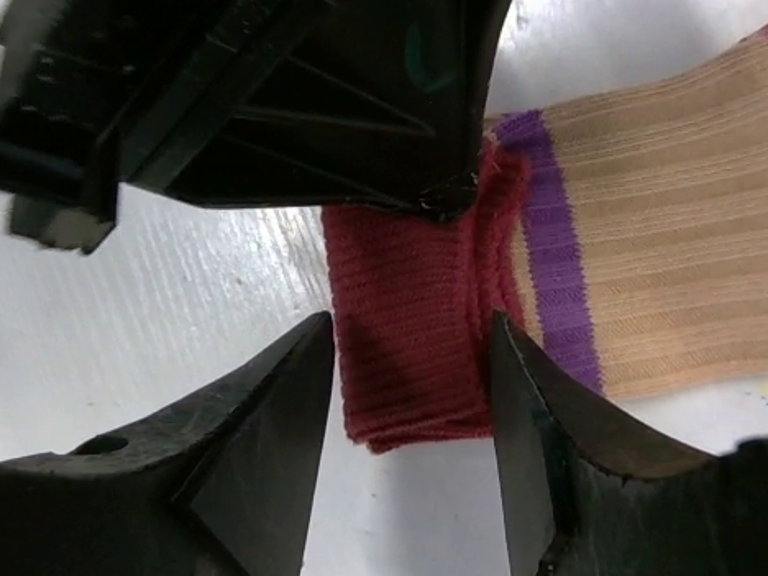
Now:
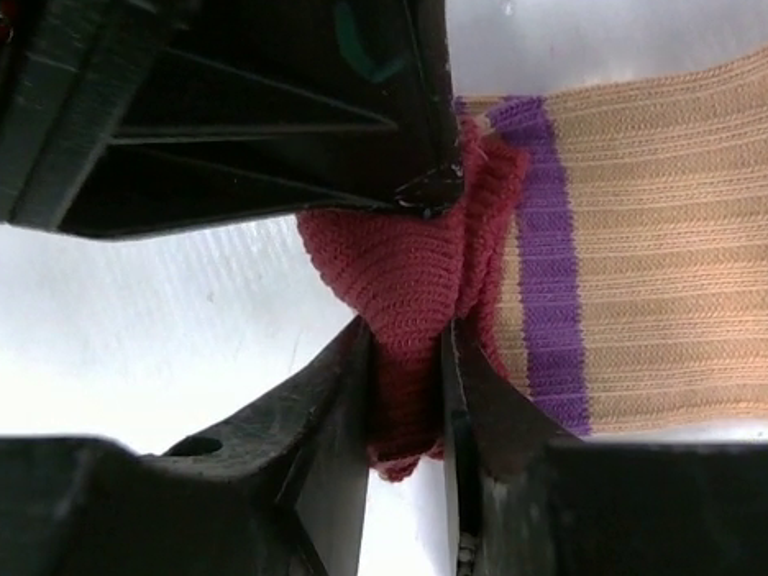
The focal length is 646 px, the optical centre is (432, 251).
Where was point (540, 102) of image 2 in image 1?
[538, 114]
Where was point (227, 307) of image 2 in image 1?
[247, 303]
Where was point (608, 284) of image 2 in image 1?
[608, 265]
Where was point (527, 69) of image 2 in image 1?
[527, 91]
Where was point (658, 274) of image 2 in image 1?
[645, 258]
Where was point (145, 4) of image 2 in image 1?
moved
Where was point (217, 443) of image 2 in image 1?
on the gripper
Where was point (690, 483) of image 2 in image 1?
on the gripper
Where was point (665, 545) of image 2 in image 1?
on the gripper
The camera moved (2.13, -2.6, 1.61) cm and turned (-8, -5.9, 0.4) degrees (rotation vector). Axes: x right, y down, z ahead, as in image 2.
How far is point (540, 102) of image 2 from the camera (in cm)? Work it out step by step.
Match in image 1: (538, 114)
Lens distortion: small
Without the rotation = (538, 114) rotated by (8, 5.9, -0.4) degrees = (612, 11)
Disparity in y = 11 - 102 = -91 px
Pixels from centre = 11 - 251 = -240 px
Depth = (focal length * move down - pixels from centre * move ahead) / disparity = (646 * (-2.6) - (-240) * 1.61) / (-91) = (-1679.6 - (-386.4)) / (-91) = -1293.2 / (-91) = 14.2 cm
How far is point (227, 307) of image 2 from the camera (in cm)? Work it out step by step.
Match in image 1: (247, 303)
Lens distortion: small
Without the rotation = (247, 303) rotated by (8, 5.9, -0.4) degrees = (318, 213)
Disparity in y = 213 - 307 = -94 px
Pixels from centre = 213 - 251 = -38 px
Depth = (focal length * move down - pixels from centre * move ahead) / disparity = (646 * (-2.6) - (-38) * 1.61) / (-94) = (-1679.6 - (-61.18)) / (-94) = -1618.42 / (-94) = 17.2 cm
